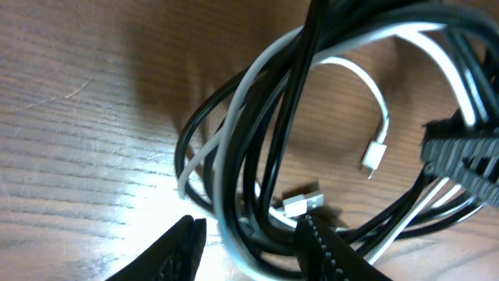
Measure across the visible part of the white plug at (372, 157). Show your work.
True size ~ 2.1 cm
Edges: (367, 169), (379, 142)
Apparent size = sqrt((379 - 367)**2 + (169 - 142)**2) = 30 px
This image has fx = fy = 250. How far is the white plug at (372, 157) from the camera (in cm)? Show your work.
Distance from the camera = focal length * true size / apparent size = 250 * 2.1 / 30 = 17.5 cm
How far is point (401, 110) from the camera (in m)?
0.172
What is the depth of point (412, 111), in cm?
17.6
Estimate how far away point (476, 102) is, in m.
0.100
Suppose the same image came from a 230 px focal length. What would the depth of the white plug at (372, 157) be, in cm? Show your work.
Distance from the camera = focal length * true size / apparent size = 230 * 2.1 / 30 = 16.1 cm
